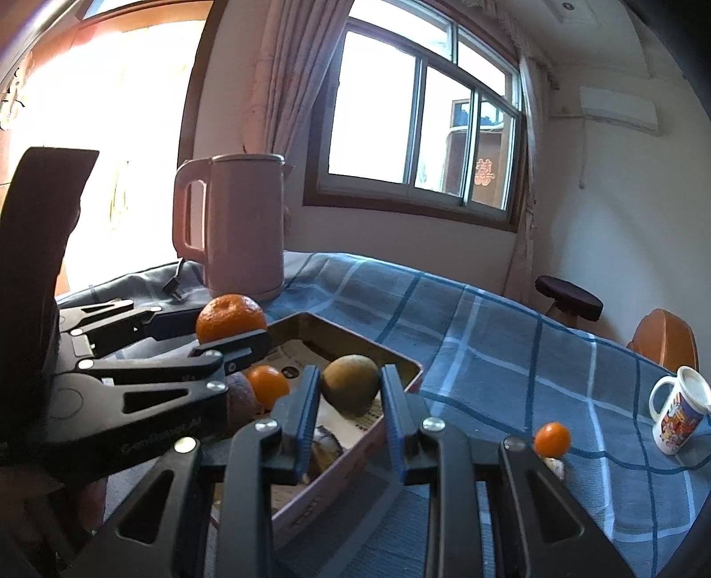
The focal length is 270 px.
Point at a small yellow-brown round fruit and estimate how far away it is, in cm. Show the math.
Location: (351, 378)
Opposite edges: (335, 408), (364, 356)
Size in the image = √((364 − 335)² + (408 − 356)²) = 60 px
Real size ≈ 2.6 cm
Depth = focal length × real size ÷ size in the image = 270 × 2.6 ÷ 60 = 11.7 cm
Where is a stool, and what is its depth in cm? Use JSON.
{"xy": [573, 302], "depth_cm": 143.4}
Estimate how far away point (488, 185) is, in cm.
183.9
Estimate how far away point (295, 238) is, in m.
1.189
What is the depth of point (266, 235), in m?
0.396
